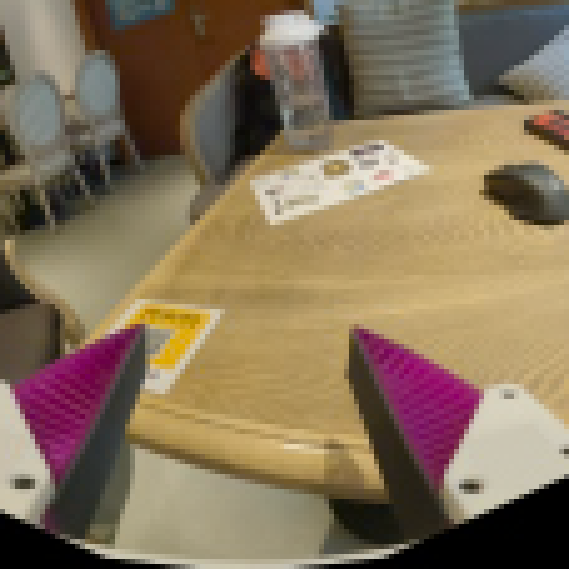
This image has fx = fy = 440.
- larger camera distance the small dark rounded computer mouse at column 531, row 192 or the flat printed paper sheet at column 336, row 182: The flat printed paper sheet
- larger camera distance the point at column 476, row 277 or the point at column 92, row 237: The point at column 92, row 237
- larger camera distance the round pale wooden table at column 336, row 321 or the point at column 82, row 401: The round pale wooden table at column 336, row 321
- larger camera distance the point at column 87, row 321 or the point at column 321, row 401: The point at column 87, row 321
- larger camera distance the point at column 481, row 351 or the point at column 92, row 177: The point at column 92, row 177
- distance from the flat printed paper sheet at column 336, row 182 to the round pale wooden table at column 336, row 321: 26.7 cm
